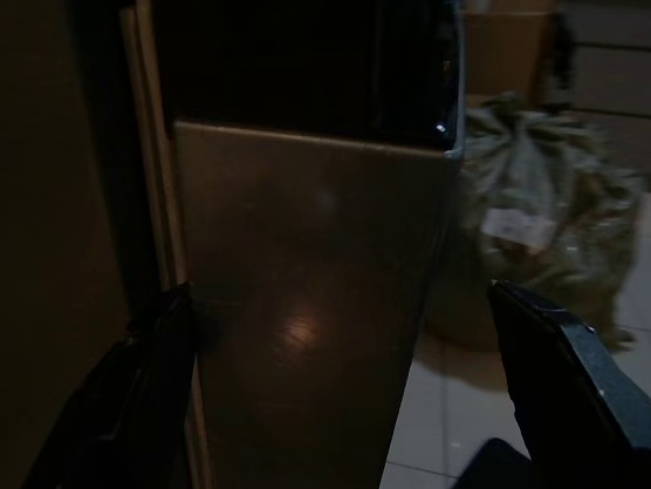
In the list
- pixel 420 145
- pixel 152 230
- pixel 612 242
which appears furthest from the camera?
pixel 612 242

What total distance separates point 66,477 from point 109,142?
6.1cm

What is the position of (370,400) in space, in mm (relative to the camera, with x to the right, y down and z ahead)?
(10, 35, 108)

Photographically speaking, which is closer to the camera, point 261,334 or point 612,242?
point 261,334

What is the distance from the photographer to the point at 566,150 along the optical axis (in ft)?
3.475

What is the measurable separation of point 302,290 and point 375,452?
5.1 cm

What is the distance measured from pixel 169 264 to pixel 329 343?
1.62 inches

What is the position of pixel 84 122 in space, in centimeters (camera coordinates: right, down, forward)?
(-4.7, -2.4, 9.0)

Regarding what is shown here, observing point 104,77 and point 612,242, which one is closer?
point 104,77

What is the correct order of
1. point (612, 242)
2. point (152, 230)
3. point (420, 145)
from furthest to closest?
point (612, 242)
point (152, 230)
point (420, 145)

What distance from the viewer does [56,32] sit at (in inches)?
3.16

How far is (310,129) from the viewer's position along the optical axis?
8.1 centimetres

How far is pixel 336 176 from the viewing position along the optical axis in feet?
0.270

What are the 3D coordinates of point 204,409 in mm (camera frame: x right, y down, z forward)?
(-30, 41, 118)

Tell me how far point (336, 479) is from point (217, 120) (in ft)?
0.317

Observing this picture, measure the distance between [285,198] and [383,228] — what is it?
18 millimetres

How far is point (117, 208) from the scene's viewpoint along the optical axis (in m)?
0.102

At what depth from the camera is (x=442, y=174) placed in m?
0.078

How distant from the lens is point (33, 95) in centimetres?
8.8

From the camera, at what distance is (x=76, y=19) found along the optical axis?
0.261 ft

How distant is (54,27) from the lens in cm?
8.0

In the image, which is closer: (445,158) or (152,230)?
(445,158)
